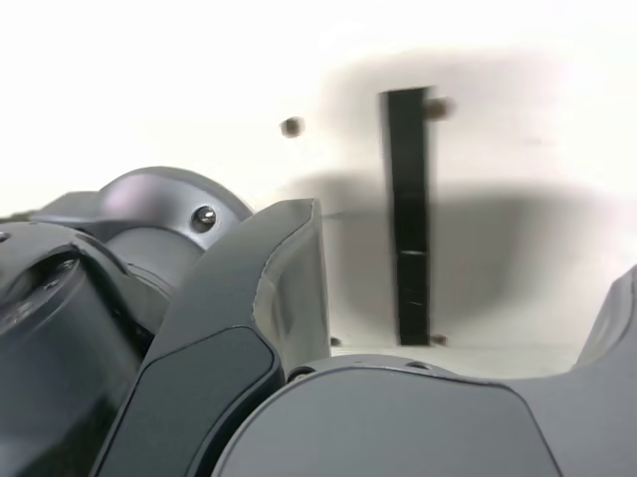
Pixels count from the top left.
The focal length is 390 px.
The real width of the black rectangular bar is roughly 0.7 inches.
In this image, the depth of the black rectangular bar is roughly 6.7 inches.
